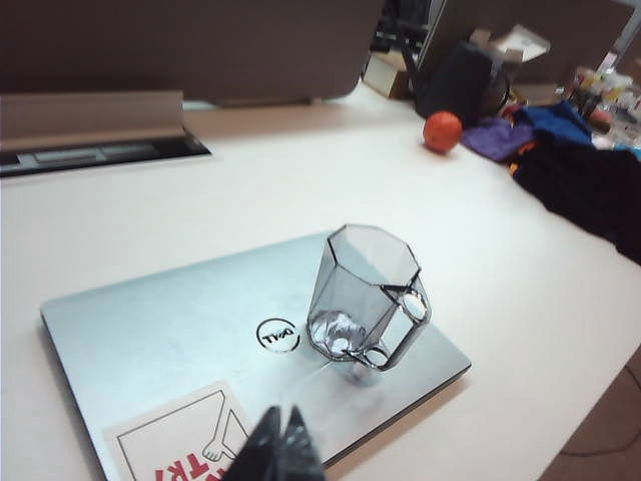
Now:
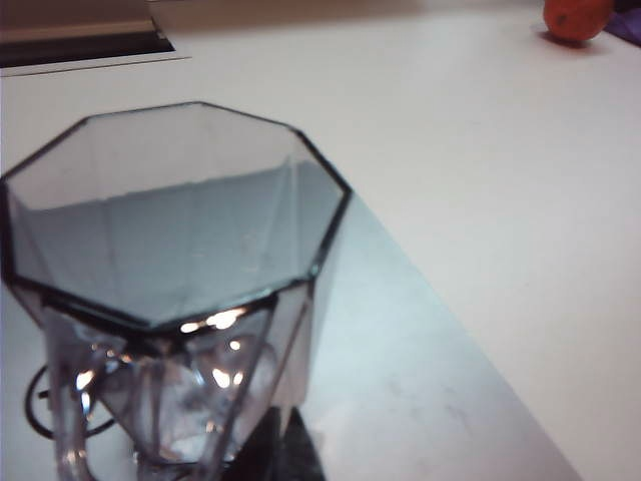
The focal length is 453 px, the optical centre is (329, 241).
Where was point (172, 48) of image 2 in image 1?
[209, 152]
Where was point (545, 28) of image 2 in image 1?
[423, 141]
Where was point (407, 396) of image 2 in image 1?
[400, 333]
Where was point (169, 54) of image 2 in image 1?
[209, 157]
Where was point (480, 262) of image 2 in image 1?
hidden
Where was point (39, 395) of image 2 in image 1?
[261, 333]
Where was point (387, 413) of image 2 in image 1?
[394, 339]
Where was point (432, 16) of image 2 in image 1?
[355, 128]
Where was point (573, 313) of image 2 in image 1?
[455, 303]
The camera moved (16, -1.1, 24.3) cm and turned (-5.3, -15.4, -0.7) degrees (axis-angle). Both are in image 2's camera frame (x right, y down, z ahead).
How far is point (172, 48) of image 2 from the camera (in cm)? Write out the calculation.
Match in image 1: (209, 152)
Lens distortion: small
With the camera's turn undone = (209, 152) rotated by (5.3, 15.4, 0.7) degrees = (334, 110)
Disparity in x = 334 - 172 = 162 px
Pixels from centre = 334 - 329 = 5 px
Depth = (focal length * move right - pixels from centre * move ahead) / disparity = (453 * 16 - 5 * 24.3) / 162 = (7248 - 121.5) / 162 = 7126.5 / 162 = 44.0 cm
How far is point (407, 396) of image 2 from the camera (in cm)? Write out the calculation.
Match in image 1: (400, 333)
Lens distortion: small
With the camera's turn undone = (400, 333) rotated by (5.3, 15.4, 0.7) degrees = (530, 297)
Disparity in x = 530 - 407 = 123 px
Pixels from centre = 530 - 329 = 201 px
Depth = (focal length * move right - pixels from centre * move ahead) / disparity = (453 * 16 - 201 * 24.3) / 123 = (7248 - 4884.3) / 123 = 2363.7 / 123 = 19.2 cm
